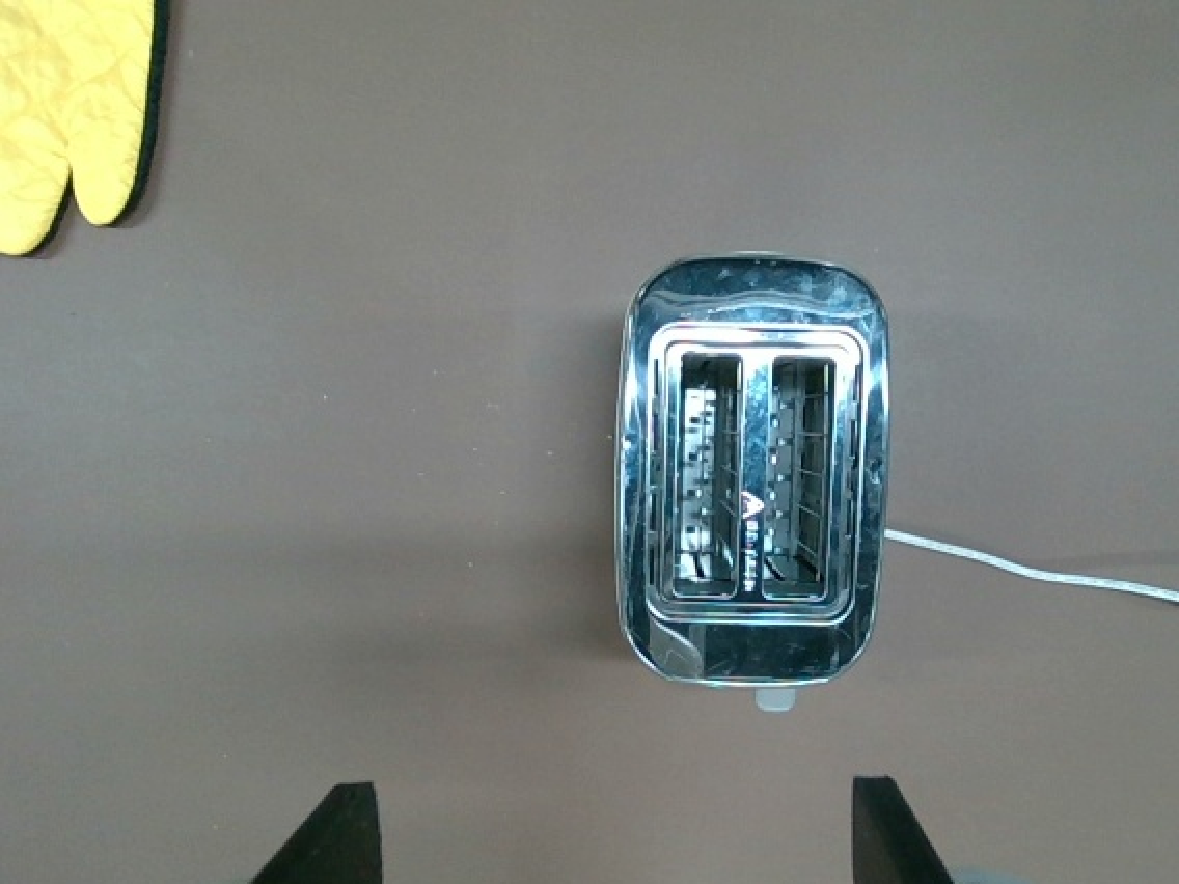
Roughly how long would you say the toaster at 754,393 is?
around 248 mm
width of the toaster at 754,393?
around 155 mm
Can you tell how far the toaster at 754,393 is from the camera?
around 455 mm
